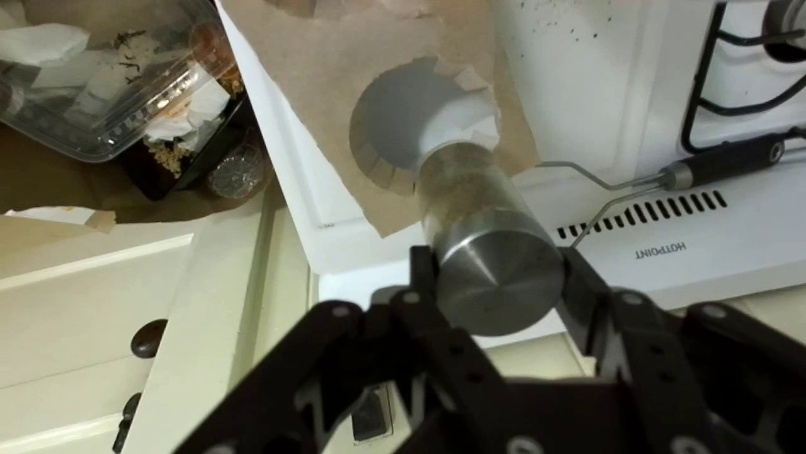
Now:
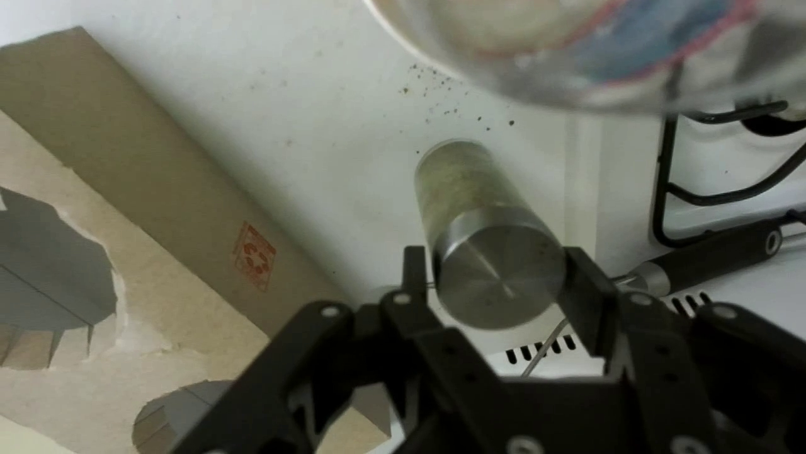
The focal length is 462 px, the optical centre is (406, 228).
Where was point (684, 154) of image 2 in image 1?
[717, 73]
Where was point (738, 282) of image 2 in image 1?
[745, 183]
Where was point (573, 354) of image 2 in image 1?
[613, 234]
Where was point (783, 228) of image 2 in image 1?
[786, 142]
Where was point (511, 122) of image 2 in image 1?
[595, 35]
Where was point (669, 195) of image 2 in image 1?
[699, 108]
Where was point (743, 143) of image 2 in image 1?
[764, 67]
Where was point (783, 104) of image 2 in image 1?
[800, 33]
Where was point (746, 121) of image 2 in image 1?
[768, 46]
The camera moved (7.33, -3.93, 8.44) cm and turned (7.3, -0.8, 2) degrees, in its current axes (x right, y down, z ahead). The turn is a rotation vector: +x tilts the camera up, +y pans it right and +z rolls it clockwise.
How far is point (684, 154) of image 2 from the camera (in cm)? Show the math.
Same point in image 1: (717, 73)
Lens distortion: small
Corrected for the turn = (717, 73) rotated by (-7.3, 0.8, -2) degrees = (711, 125)
Shift in y = 125 - 154 = -29 px
Pixels from centre = 125 - 228 = -103 px
Depth = (focal length * move down - pixels from centre * move ahead) / shift = (462 * (-3.93) - (-103) * 8.44) / (-29) = (-1815.66 - (-869.32)) / (-29) = -946.34 / (-29) = 32.6 cm
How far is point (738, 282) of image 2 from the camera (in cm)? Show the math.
Same point in image 1: (745, 183)
Lens distortion: small
Corrected for the turn = (745, 183) rotated by (-7.3, 0.8, -2) degrees = (752, 230)
Shift in y = 230 - 282 = -52 px
Pixels from centre = 230 - 228 = 2 px
Depth = (focal length * move down - pixels from centre * move ahead) / shift = (462 * (-3.93) - 2 * 8.44) / (-52) = (-1815.66 - 16.88) / (-52) = -1832.54 / (-52) = 35.2 cm
